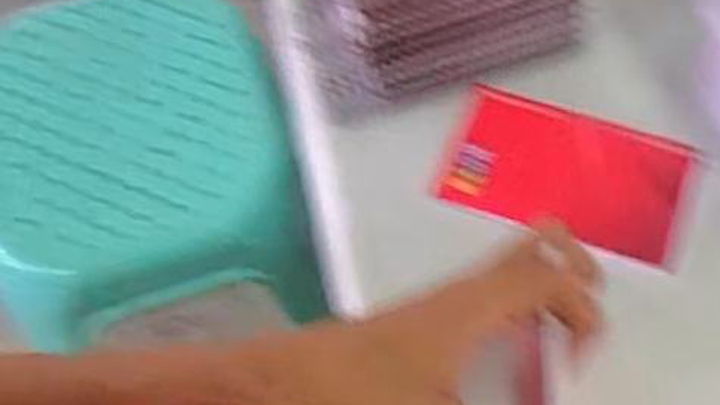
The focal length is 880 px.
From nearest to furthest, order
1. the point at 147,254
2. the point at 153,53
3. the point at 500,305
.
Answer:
1. the point at 500,305
2. the point at 147,254
3. the point at 153,53

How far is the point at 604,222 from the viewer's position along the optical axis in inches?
17.14

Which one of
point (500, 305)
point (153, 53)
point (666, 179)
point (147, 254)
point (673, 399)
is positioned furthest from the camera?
point (153, 53)

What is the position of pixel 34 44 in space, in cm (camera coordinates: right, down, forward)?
(-28.3, -14.1, 85.2)

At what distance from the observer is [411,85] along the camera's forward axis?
477 millimetres

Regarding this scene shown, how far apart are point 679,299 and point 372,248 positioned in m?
0.16

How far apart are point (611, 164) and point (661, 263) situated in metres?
0.06

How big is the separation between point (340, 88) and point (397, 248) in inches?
3.56

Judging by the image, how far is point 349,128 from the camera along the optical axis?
1.577ft

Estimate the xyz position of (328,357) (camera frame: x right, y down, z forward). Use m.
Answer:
(-0.011, 0.063, 0.364)

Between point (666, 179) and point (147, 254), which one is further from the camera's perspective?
point (147, 254)

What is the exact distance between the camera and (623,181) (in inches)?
17.58

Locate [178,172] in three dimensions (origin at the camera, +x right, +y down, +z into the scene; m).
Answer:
(-0.149, -0.026, 0.786)

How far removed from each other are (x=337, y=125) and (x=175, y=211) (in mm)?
319

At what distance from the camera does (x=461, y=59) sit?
471 mm

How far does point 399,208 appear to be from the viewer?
0.46 metres

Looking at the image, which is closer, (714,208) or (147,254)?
(714,208)

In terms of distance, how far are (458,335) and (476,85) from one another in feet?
0.59

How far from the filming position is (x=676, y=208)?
0.43m

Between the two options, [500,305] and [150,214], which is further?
[150,214]

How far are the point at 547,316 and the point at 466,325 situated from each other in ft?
0.11

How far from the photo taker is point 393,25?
0.44 meters

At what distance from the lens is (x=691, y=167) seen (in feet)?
1.45
